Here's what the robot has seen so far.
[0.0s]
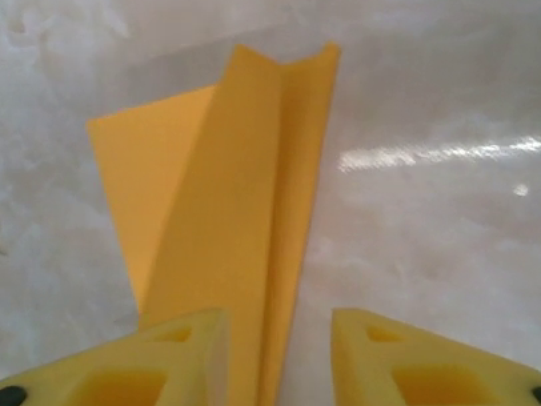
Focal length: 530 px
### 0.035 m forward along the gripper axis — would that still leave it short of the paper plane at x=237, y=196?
Yes.

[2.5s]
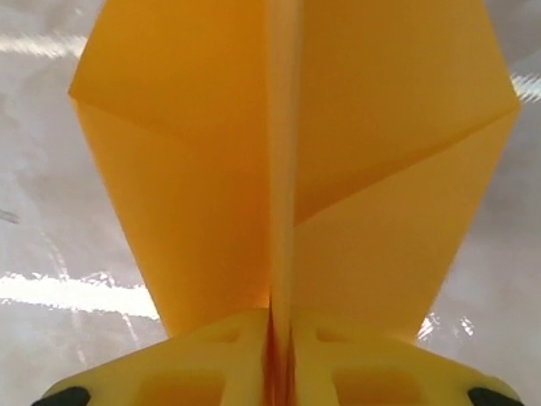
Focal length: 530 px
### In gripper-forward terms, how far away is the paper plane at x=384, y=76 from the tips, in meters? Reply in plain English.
0.016 m from the fingertips.

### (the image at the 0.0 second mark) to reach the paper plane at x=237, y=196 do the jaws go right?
No.

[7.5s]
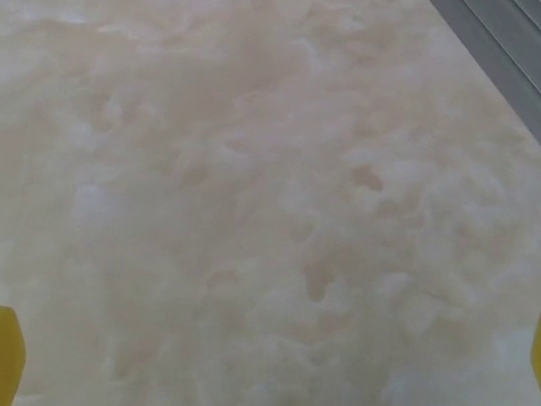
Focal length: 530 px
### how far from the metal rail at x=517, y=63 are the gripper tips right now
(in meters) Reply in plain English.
Close to 0.229 m.

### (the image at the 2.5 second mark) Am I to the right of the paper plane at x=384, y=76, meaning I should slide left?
No.

